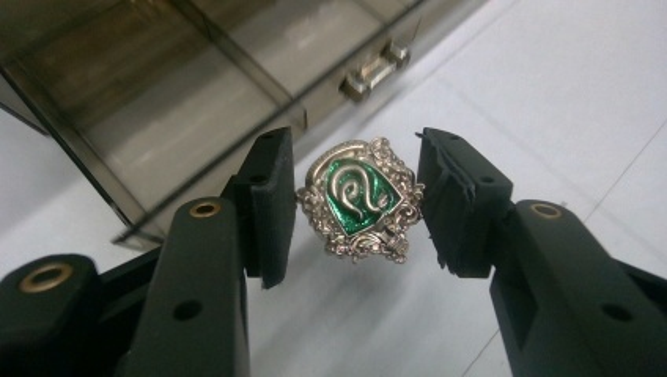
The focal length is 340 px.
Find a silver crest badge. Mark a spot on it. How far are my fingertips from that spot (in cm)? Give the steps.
Where the fingertips would meet: at (348, 173), depth ≈ 10.8 cm
Silver crest badge: at (359, 197), depth ≈ 9.5 cm
Forward = object depth - fingertip depth = 9.5 - 10.8 = -1.3 cm
Right of the fingertips ≈ 0.3 cm
Down from the fingertips ≈ 0.7 cm
Straight-line distance = sqrt(forward^2 + right^2 + down^2) = sqrt((-1.3)^2 + 0.3^2 + 0.7^2) = 1.5 cm
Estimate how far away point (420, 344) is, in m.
0.125
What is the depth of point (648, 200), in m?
0.147
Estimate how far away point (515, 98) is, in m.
0.162
